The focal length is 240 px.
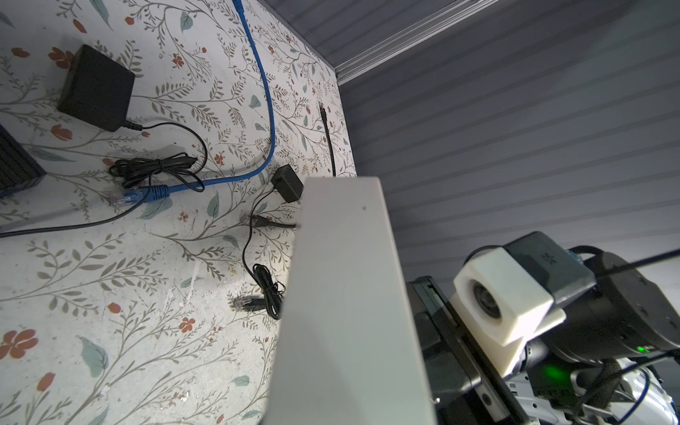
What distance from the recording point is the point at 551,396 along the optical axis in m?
0.207

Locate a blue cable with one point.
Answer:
(271, 110)

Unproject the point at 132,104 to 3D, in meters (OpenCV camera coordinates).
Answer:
(-0.202, -0.099, 0.233)

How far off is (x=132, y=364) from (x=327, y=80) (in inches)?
26.57

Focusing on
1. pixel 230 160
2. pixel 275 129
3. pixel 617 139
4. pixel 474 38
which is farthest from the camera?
pixel 474 38

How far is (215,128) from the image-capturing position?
0.312 meters

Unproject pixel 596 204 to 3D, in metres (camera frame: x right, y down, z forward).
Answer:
(0.606, -0.020, 0.563)

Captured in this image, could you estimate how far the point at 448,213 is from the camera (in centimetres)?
70.5

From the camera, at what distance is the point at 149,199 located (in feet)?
0.723

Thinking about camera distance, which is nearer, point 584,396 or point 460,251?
point 584,396

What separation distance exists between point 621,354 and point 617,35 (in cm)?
72.9

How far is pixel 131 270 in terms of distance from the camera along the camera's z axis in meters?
0.207

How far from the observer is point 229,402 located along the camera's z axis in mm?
259

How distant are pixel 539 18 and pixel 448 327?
778 mm

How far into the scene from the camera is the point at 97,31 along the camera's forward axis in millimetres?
219

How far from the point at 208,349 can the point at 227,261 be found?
3.46 inches

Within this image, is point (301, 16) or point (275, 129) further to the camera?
point (301, 16)

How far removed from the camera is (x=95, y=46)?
0.705ft
